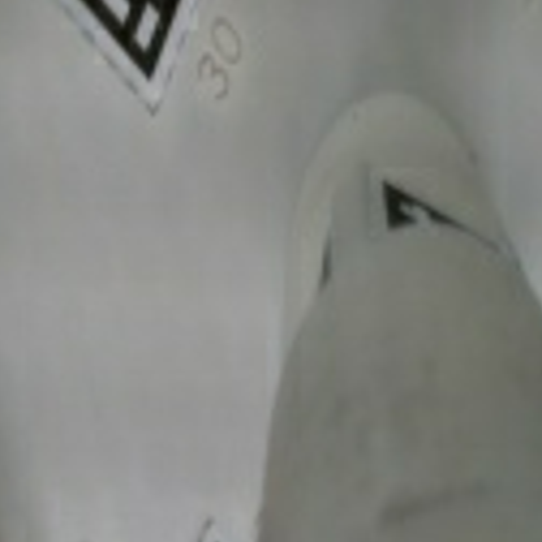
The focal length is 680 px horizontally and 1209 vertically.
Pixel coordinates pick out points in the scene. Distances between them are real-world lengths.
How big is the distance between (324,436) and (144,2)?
88 mm

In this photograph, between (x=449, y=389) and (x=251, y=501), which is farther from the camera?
(x=251, y=501)

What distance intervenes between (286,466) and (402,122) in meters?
0.072

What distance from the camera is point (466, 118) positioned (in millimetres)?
137

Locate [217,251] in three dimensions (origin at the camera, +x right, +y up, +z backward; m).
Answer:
(-0.011, 0.002, -0.147)

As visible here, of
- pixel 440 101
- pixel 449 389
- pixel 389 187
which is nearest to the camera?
pixel 449 389

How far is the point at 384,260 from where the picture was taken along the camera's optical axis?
8.3 cm

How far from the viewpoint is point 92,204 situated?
14.7cm

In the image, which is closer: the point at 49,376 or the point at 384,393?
the point at 384,393

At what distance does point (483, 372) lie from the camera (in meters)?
0.061

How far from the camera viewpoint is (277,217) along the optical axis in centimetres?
14.4

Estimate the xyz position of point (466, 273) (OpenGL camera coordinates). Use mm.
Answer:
(23, 0, -77)

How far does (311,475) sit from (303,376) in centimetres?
1.7

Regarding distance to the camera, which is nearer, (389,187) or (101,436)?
(389,187)

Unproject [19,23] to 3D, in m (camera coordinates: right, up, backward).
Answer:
(-0.050, 0.028, -0.141)

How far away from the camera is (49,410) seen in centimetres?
15.6

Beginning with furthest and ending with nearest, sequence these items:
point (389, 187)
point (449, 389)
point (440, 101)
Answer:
point (440, 101) → point (389, 187) → point (449, 389)

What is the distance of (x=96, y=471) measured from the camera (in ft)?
0.519

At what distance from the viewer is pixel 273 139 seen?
141 mm

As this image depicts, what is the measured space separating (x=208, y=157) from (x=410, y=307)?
78mm

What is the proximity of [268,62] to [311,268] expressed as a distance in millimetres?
32

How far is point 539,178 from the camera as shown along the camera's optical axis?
0.138m

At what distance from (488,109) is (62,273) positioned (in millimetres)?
92
